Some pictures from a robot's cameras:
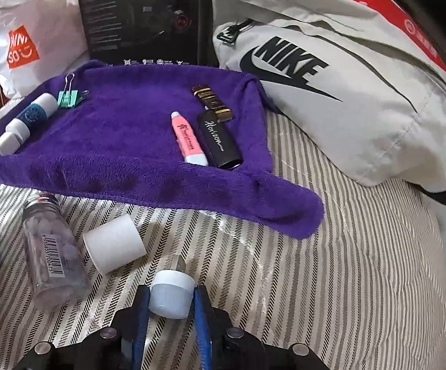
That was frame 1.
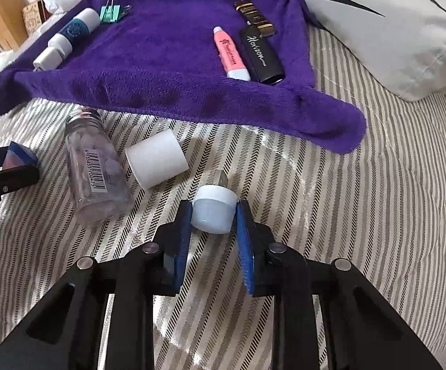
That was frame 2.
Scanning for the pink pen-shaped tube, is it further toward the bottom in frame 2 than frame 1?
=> No
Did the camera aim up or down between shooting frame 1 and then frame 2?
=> Down
